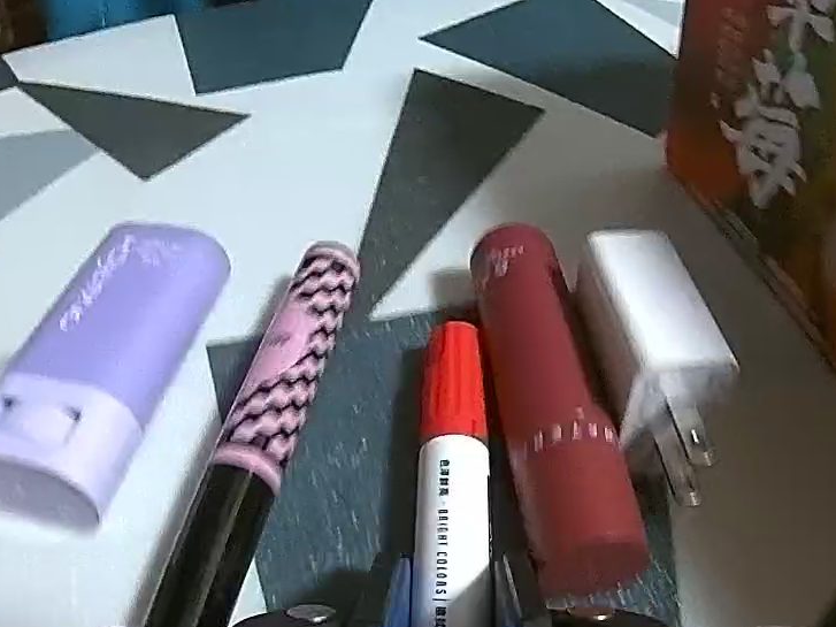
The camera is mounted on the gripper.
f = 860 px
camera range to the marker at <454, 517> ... 15.0 cm.
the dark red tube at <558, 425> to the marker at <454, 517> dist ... 2.9 cm.
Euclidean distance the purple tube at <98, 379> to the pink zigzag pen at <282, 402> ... 4.1 cm.
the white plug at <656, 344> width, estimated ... 2.6 cm.
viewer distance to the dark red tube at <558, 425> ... 16.5 cm.
